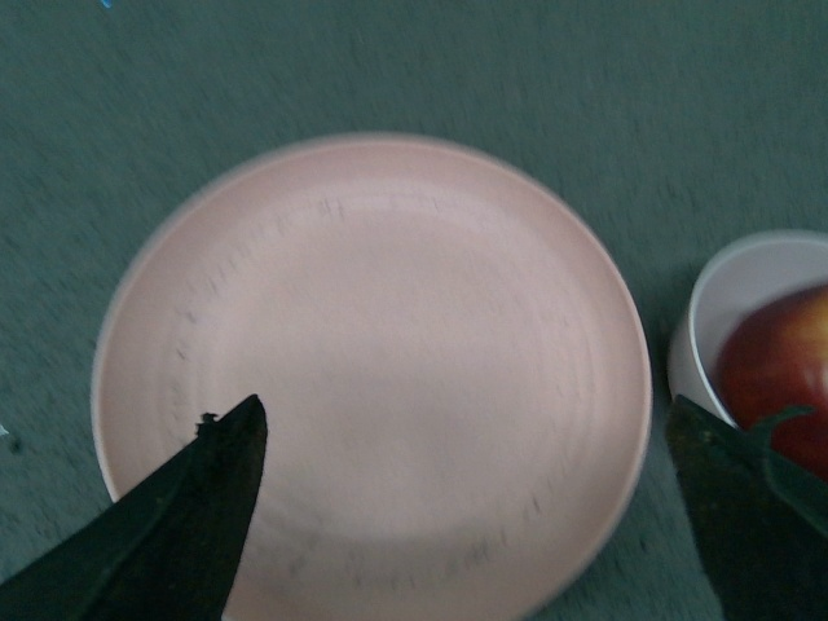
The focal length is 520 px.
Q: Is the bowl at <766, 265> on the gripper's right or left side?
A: Right.
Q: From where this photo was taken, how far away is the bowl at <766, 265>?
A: 9 inches.
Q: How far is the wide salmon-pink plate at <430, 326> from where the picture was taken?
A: 10 inches.
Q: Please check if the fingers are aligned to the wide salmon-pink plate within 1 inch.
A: Nope.
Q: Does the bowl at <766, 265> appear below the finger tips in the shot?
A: Nope.
